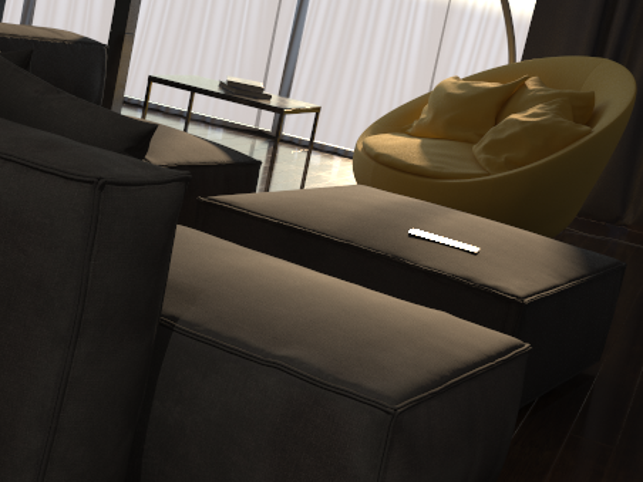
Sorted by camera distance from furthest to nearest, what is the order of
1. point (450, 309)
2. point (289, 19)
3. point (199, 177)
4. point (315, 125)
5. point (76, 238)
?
point (289, 19) > point (315, 125) > point (199, 177) > point (450, 309) > point (76, 238)

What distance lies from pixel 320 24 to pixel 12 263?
20.4 feet

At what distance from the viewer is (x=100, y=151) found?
2243 millimetres

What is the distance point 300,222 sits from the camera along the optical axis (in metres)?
3.59

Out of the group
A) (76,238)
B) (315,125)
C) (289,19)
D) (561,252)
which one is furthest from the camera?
(289,19)

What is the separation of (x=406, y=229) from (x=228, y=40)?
4.90 metres

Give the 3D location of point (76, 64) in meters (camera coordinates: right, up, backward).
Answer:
(-0.93, 0.67, -4.80)

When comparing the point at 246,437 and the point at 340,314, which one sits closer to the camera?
the point at 246,437

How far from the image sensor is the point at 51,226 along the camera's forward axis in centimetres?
211

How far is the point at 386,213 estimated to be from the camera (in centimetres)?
376

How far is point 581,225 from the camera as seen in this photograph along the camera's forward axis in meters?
7.44

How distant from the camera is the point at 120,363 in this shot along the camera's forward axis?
2.21 metres

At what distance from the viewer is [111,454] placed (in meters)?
2.27

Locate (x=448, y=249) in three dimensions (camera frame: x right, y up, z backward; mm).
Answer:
(360, -24, -3529)

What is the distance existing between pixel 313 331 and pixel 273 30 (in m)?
6.00

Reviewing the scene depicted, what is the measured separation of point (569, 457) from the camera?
329 centimetres

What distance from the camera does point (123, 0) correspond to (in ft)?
17.3

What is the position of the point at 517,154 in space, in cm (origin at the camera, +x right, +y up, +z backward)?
(87, 38, -551)

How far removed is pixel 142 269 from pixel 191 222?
2102mm

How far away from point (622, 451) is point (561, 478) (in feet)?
1.25

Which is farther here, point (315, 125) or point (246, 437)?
point (315, 125)

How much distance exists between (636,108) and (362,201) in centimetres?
401

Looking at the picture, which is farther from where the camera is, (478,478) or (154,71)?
(154,71)
